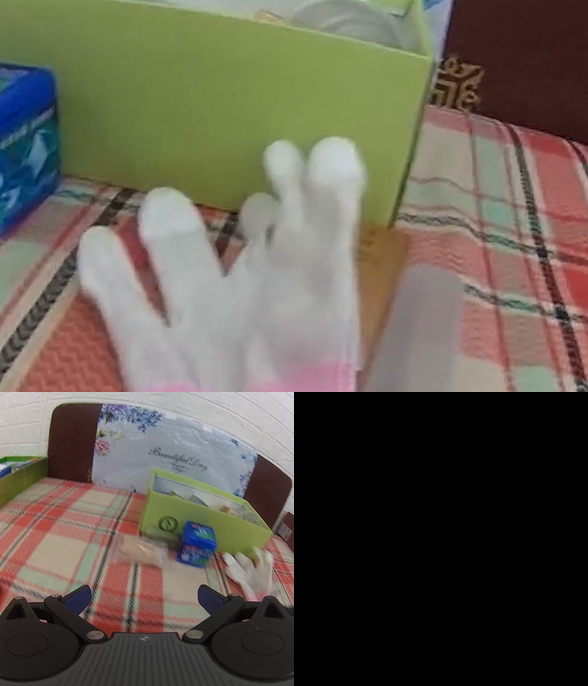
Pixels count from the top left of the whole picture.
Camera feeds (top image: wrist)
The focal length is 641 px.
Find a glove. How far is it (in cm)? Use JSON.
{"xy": [243, 363], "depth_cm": 18.2}
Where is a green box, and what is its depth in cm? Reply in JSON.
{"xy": [149, 87], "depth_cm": 25.3}
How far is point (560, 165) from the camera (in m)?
0.366
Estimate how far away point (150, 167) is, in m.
0.276
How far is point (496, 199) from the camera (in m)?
0.323
